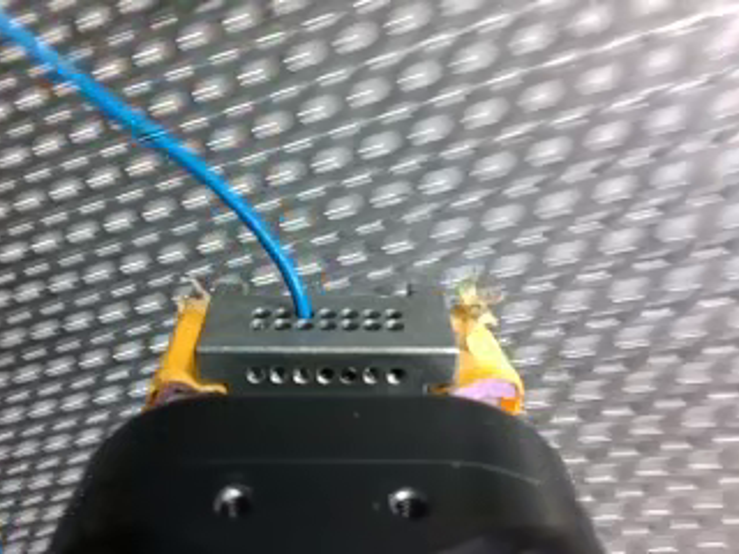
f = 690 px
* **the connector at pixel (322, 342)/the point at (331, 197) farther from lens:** the point at (331, 197)
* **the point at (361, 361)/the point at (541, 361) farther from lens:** the point at (541, 361)
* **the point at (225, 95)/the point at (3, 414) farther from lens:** the point at (3, 414)
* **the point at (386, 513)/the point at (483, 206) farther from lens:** the point at (483, 206)
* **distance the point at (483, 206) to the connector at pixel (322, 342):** 17.6 cm
